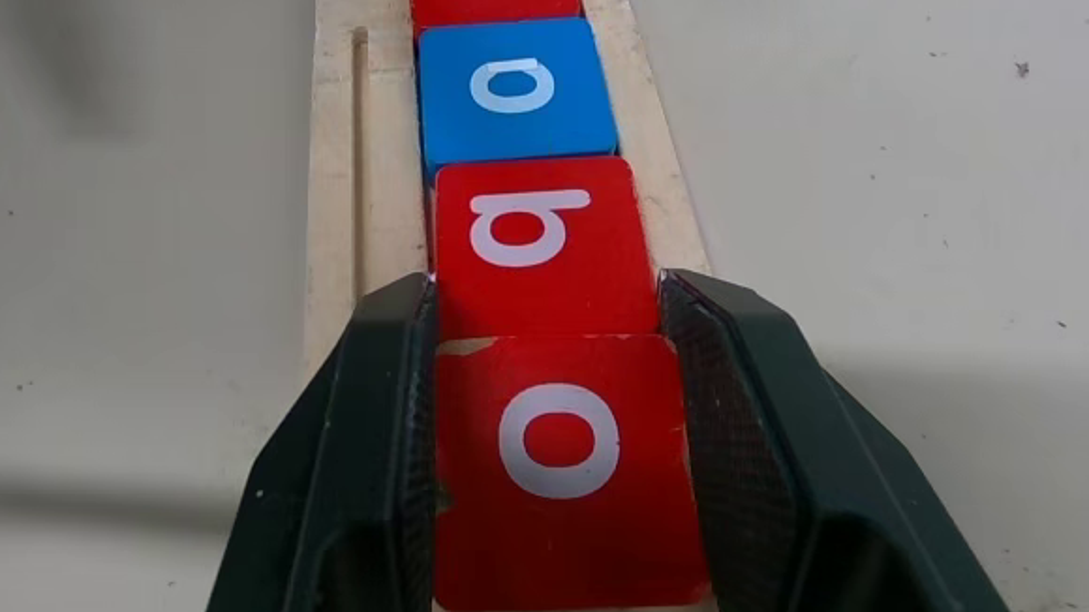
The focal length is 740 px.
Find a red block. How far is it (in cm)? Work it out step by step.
Position in the image: (569, 515)
Edge pixels: (567, 336), (573, 608)
Apparent size = √((573 − 567)² + (608 − 336)²) = 272 px
True size ≈ 3.1 cm
Depth = focal length × true size ÷ apparent size = 740 × 3.1 ÷ 272 = 8.4 cm
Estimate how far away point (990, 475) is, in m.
0.097
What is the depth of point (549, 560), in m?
0.083
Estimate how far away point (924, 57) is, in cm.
13.5
